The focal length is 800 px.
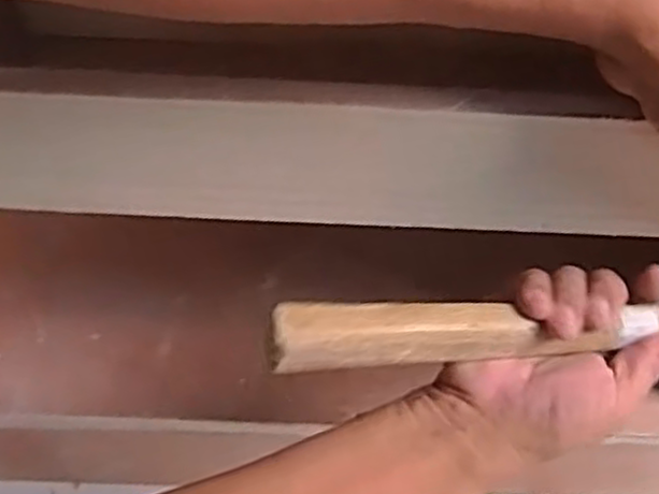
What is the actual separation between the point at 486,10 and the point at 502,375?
0.594 ft

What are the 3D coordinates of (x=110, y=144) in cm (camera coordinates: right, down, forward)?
(-10.4, -5.0, 42.7)

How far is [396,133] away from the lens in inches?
15.38

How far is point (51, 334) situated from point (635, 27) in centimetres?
53.1

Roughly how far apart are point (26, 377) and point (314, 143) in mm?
364

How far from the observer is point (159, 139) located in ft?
1.374

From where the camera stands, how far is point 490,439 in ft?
1.244

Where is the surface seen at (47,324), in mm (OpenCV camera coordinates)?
(-218, 64, 693)

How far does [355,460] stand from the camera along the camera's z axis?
38.1 cm

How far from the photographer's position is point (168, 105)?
40.1 cm

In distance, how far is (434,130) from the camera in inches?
15.17

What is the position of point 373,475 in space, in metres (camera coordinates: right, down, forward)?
(0.022, 0.108, 0.376)

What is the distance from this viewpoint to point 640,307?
410 millimetres

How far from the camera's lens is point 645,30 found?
0.301m

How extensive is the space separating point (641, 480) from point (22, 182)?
0.501 metres

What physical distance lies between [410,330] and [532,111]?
0.120m

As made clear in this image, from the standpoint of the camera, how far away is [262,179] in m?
0.429
